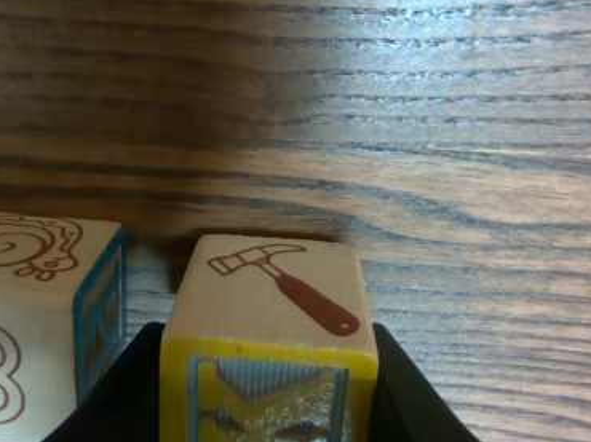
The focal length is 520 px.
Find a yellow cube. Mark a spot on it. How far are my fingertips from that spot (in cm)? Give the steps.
Where the fingertips would meet: pixel (245, 355), depth ≈ 9.5 cm
Yellow cube: pixel (269, 347), depth ≈ 7.1 cm
Forward = object depth − fingertip depth = 7.1 − 9.5 = -2.4 cm
Right of the fingertips ≈ 0.3 cm
Down from the fingertips ≈ -1.0 cm
Straight-line distance = √(forward² + right² + down²) = √((-2.4)² + 0.3² + (-1.0)²) = 2.6 cm
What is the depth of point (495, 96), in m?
0.094
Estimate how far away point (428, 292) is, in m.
0.107
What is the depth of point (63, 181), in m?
0.102
